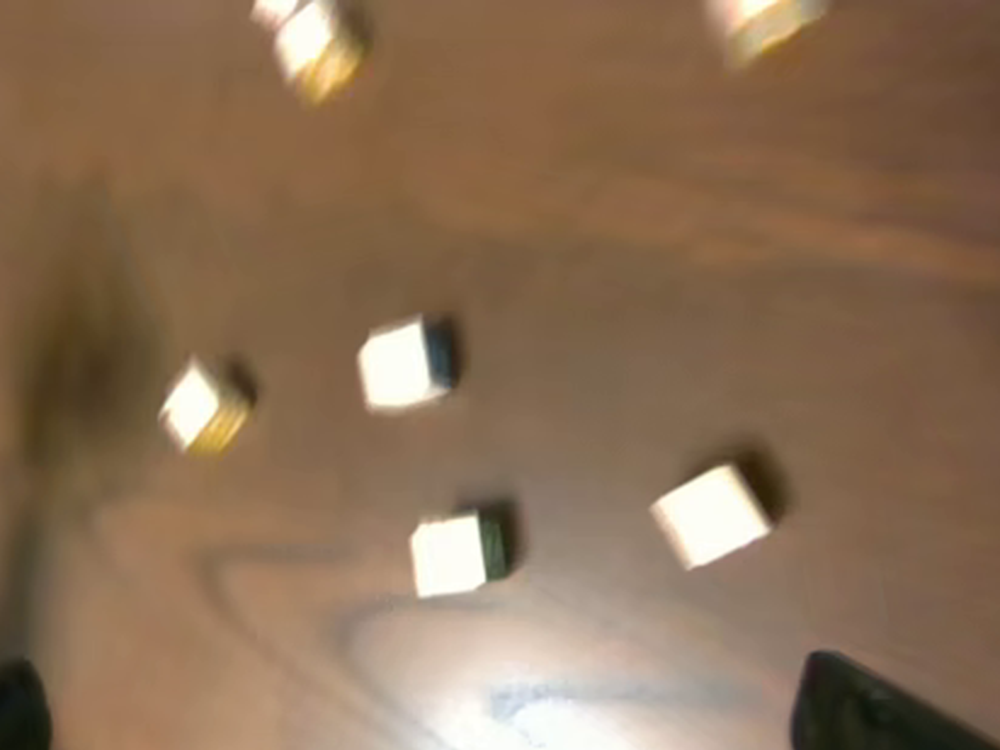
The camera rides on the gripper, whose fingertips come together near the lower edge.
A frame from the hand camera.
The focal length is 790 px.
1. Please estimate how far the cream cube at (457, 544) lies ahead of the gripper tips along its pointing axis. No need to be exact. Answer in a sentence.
Along where the gripper points, the separation between its tips and the cream cube at (457, 544) is 23 cm.
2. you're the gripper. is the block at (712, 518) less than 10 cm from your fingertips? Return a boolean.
false
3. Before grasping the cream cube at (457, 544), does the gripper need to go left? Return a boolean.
false
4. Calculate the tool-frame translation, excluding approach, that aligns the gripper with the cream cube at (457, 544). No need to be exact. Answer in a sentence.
The in-plane displacement from the gripper axis to the cream cube at (457, 544) amounts to 2 cm right and 12 cm down.
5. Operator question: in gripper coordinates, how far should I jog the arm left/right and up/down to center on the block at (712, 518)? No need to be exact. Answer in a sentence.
The sideways and vertical offset from the gripper's axis to the block at (712, 518) is 12 cm right and 9 cm down.
